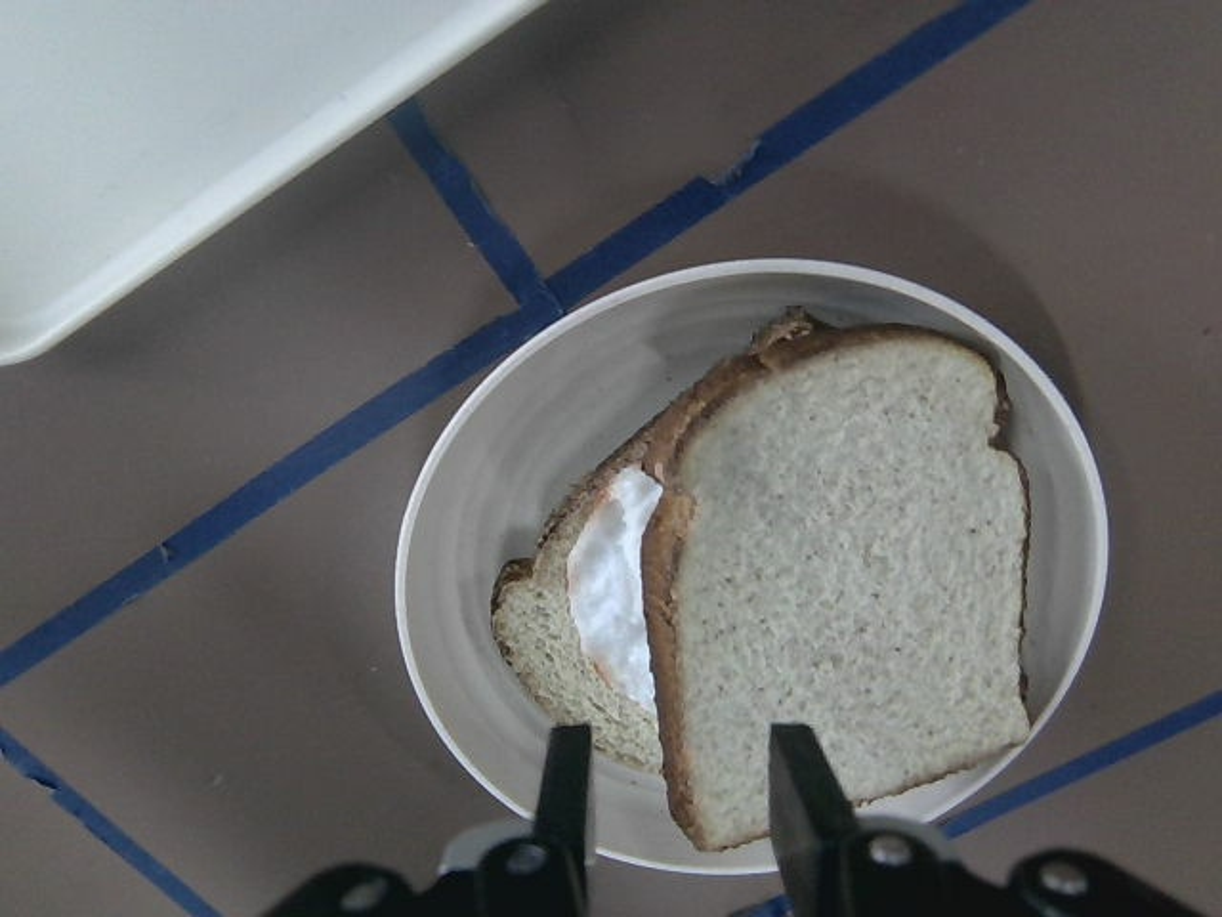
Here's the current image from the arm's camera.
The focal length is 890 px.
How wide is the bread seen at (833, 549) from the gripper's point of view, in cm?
Somewhere near 14.8 cm.
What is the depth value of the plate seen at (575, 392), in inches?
The camera is 9.4 in from the plate seen at (575, 392).
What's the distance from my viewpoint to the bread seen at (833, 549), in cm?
The depth is 22.7 cm.
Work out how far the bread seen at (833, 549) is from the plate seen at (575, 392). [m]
Estimated: 0.079 m.
